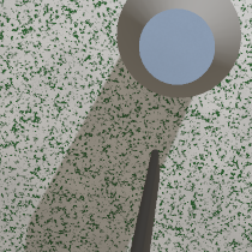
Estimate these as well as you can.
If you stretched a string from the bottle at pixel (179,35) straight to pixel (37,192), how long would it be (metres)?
About 0.282 metres, straight-line.
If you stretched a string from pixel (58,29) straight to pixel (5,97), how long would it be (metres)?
About 0.077 metres, straight-line.
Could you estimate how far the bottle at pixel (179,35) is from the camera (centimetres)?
The depth is 15.5 centimetres.
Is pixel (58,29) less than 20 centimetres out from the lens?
no
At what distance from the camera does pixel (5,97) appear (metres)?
It's roughly 0.379 metres from the lens.
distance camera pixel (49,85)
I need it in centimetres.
I'd say 37.0 centimetres.
